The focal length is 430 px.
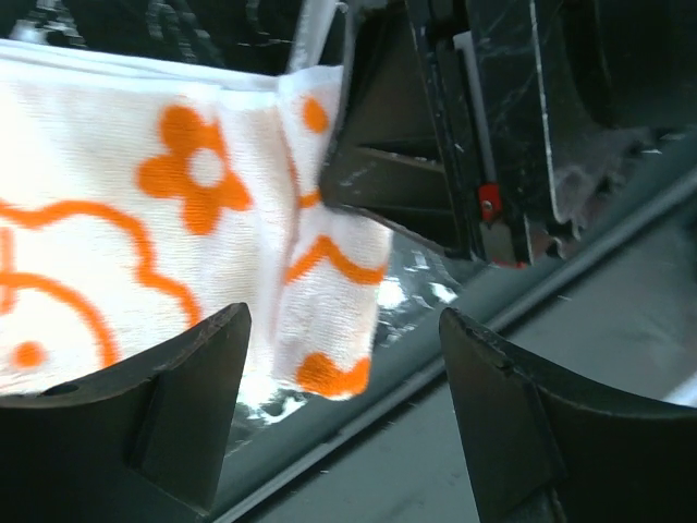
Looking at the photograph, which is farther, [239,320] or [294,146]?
[294,146]

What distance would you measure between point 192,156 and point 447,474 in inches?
8.90

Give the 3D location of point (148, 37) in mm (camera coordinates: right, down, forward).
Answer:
(-81, -92, 169)

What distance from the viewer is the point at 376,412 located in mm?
241

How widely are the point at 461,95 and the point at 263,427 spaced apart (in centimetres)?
19.6

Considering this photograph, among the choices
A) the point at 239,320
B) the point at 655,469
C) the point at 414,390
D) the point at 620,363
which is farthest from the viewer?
the point at 620,363

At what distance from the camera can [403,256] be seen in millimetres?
218

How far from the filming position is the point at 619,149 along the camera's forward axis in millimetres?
86

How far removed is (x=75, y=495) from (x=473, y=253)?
0.086m

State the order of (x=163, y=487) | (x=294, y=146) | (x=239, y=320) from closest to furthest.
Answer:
(x=163, y=487)
(x=239, y=320)
(x=294, y=146)

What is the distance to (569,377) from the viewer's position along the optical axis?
87 millimetres

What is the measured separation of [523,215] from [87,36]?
179 mm

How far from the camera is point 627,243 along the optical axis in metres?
0.249

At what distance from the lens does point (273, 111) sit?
0.167 meters

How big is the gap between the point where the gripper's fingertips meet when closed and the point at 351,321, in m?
0.020

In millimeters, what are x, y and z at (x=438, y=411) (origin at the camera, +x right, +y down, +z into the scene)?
(51, 84, 245)

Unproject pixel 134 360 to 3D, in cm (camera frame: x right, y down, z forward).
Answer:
(-4.8, 2.1, 9.3)

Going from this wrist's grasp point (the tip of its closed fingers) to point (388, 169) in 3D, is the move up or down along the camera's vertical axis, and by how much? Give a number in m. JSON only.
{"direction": "up", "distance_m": 0.047}

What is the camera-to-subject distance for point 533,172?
72 millimetres

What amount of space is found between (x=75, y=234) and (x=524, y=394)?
168mm

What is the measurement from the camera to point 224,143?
171mm

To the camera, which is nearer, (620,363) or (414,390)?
(414,390)

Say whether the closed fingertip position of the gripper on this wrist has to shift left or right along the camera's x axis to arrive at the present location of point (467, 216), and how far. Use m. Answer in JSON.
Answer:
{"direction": "right", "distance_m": 0.028}

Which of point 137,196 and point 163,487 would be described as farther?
point 137,196

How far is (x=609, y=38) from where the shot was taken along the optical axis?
6.3 centimetres

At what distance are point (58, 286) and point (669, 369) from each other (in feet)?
1.137

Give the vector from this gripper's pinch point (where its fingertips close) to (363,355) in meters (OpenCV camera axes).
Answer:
(0.007, 0.018, 0.025)
